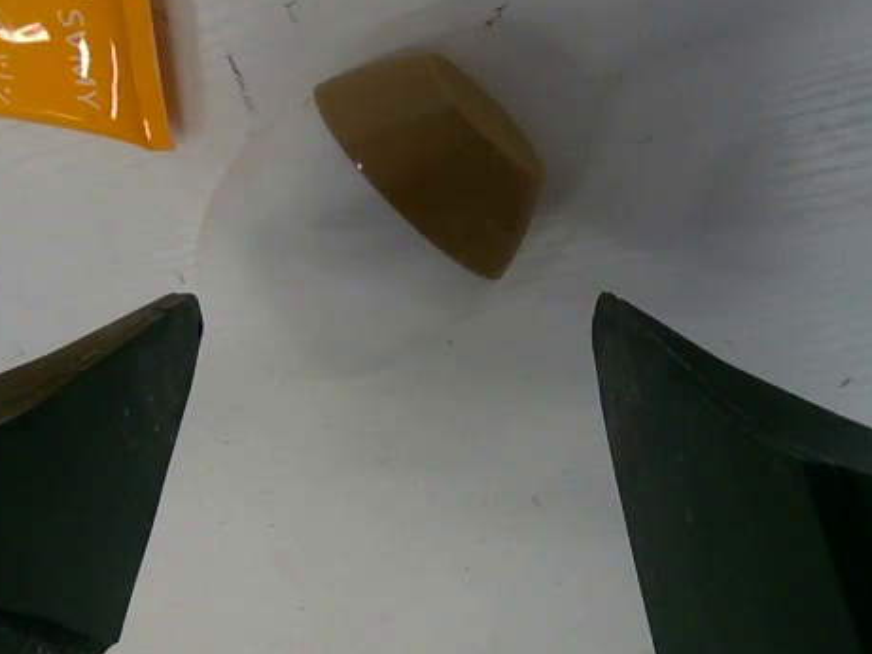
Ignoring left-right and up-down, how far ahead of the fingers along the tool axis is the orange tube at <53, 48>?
Around 5.7 centimetres to go.

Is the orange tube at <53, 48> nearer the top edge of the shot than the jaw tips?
Yes.

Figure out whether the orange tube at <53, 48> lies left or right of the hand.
Left, that's it.

